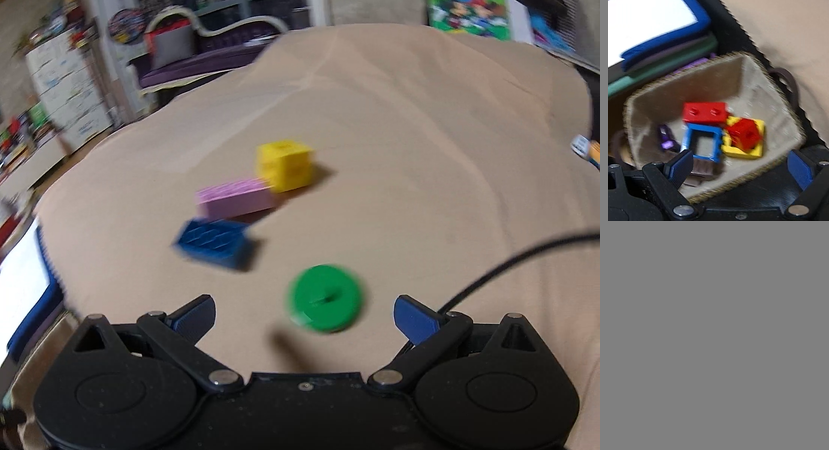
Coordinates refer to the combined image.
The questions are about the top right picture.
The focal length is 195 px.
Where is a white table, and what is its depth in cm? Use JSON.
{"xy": [641, 8], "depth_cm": 43.0}
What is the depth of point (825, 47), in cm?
26.3
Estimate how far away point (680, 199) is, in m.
0.066
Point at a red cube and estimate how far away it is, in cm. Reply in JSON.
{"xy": [744, 133], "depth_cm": 28.5}
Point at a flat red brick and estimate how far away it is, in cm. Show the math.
Position in the image: (705, 112)
Edges: (682, 113), (728, 113)
Size in the image = 728 - 682 = 46 px
True size ≈ 7.5 cm
Depth = focal length · true size / size in the image = 195 · 7.5 / 46 = 31.8 cm
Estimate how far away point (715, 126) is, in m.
0.319
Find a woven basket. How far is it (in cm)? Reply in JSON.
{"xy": [779, 94], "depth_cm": 28.4}
